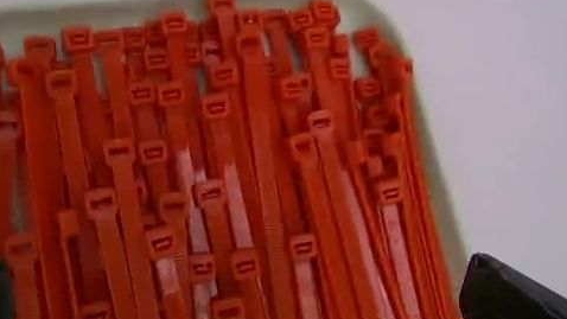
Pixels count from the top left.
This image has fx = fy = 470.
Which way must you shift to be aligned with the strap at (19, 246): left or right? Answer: left
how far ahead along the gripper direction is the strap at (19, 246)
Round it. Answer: approximately 3 cm
